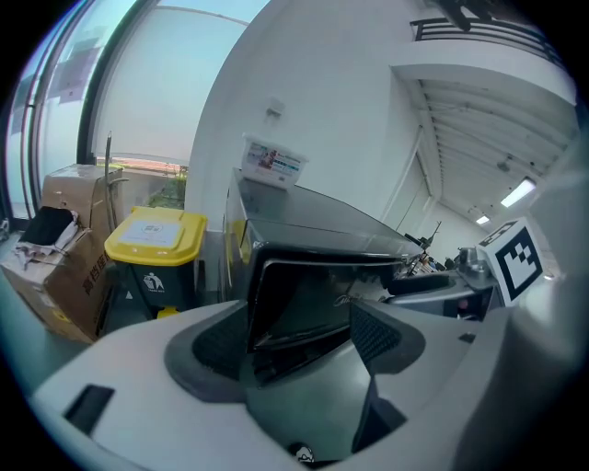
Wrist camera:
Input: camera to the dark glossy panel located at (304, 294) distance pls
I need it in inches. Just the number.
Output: 4.4
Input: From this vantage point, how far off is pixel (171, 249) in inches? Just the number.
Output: 14.4
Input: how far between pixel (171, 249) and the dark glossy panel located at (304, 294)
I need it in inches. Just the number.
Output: 19.4
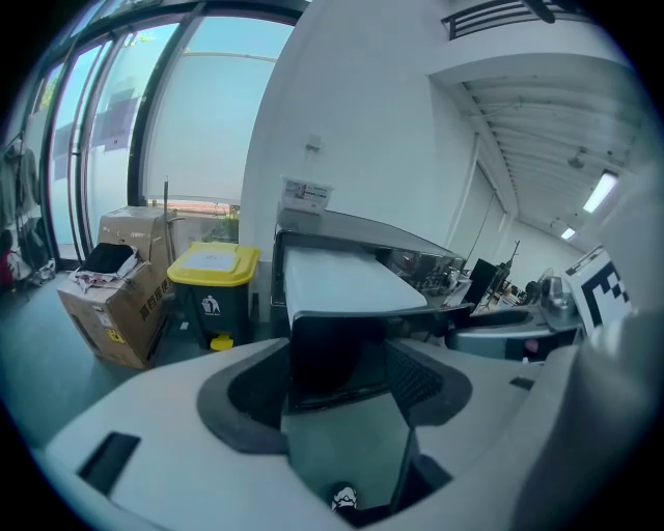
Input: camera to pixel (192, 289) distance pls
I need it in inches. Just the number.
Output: 20.0
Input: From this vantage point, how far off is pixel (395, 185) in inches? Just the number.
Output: 45.3
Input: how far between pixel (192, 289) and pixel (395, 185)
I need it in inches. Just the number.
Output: 57.9
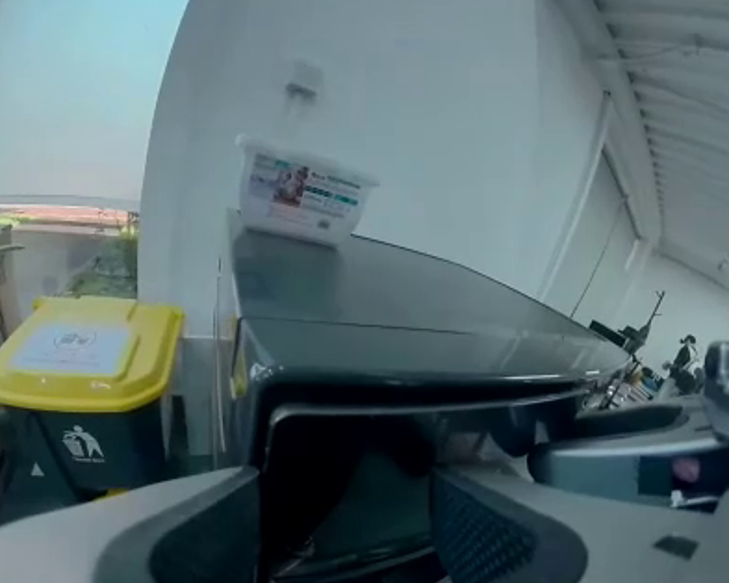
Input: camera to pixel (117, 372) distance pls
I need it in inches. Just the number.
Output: 14.0
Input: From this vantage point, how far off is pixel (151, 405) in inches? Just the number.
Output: 15.6
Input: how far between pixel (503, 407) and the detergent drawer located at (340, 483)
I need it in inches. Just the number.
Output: 2.9
